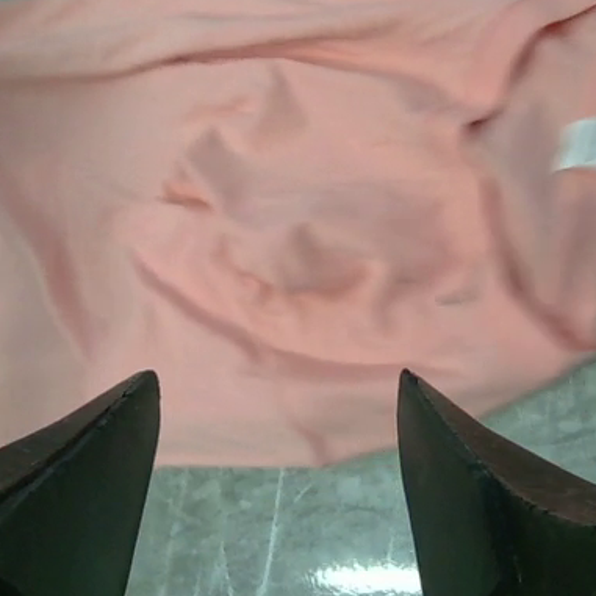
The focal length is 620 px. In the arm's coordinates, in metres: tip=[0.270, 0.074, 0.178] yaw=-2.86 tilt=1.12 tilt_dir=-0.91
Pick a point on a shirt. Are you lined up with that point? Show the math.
Shirt: at (285, 191)
Where the gripper would land, going straight down: (517, 385)
Error right in the picture ≈ -0.127 m
Error up in the picture ≈ 0.112 m
Picture right, in the arm's axes = (cos(yaw), sin(yaw)) = (cos(-2.86), sin(-2.86)) = (-0.961, -0.278)
Picture up, in the arm's axes = (-sin(yaw), cos(yaw)) = (0.278, -0.961)
Move = error right × picture right + error up × picture up = -0.127 × (-0.961, -0.278) + 0.112 × (0.278, -0.961) = (0.153, -0.072) m
Target = tip + move = (0.270, 0.074) + (0.153, -0.072) = (0.423, 0.002) m
Distance to move = √(0.153² + (-0.072)²) = 0.169 m
Lined up (within 0.02 m)? 0.169 ≥ 0.02, so no
